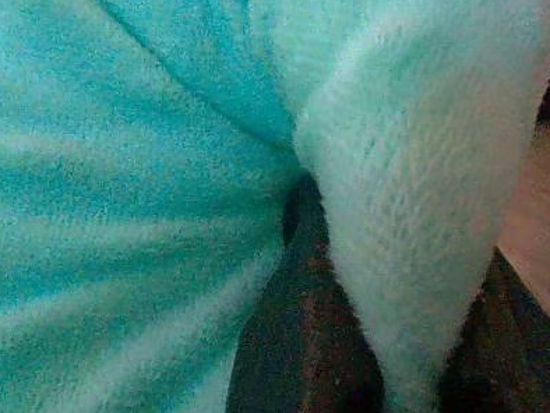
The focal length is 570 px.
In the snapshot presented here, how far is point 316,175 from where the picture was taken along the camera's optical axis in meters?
0.068

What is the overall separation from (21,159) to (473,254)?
0.071 metres

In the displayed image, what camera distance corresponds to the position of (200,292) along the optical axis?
0.317ft

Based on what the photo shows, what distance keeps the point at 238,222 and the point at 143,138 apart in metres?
0.021

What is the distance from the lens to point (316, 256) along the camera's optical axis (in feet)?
0.210

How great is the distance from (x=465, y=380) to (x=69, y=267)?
0.061 m

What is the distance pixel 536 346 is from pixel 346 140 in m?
0.032

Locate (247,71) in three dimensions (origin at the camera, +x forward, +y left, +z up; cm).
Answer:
(9.2, 0.4, 2.2)

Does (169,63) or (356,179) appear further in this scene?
(169,63)

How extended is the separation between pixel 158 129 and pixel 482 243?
59 mm

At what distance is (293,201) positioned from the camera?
3.75 inches

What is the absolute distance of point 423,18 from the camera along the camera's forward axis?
58 mm

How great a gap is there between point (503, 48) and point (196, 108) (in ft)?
0.182

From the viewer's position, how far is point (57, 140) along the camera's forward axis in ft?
0.312

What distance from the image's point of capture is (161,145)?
97 mm

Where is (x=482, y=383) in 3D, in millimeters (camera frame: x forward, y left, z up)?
(57, -21, -18)

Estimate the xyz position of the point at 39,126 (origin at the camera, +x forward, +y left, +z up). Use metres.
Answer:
(0.096, 0.038, 0.013)

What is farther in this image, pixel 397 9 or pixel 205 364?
pixel 205 364

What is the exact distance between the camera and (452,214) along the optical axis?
5.7cm

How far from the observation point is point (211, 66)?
9.4cm

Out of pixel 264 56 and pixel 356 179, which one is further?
pixel 264 56
